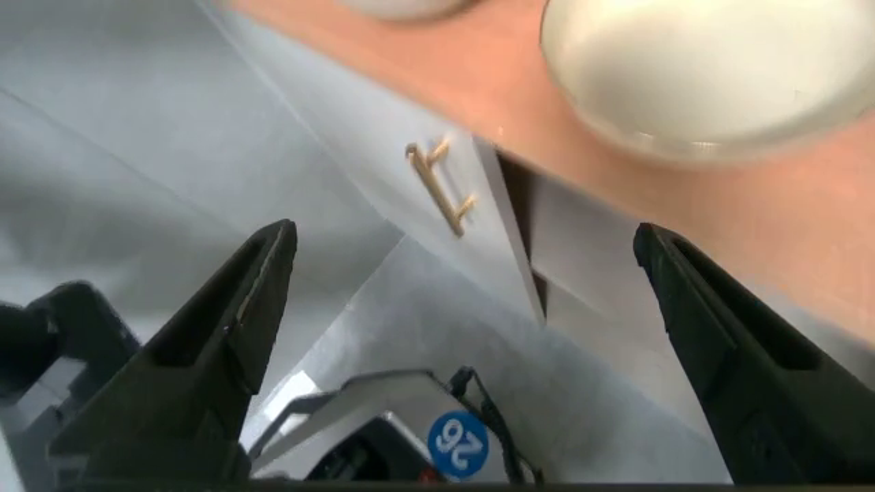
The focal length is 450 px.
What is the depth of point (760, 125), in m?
0.189
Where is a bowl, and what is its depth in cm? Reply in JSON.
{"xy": [706, 81], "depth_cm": 20.8}
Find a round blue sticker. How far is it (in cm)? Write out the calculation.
Location: (457, 435)
Edge pixels: (428, 445), (488, 445)
Span in the image = 488 - 428 = 60 px
True span ≈ 9.8 cm
Distance = focal length · true span / span in the image = 450 · 9.8 / 60 = 73.5 cm
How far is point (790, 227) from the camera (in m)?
0.171
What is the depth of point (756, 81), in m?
0.200
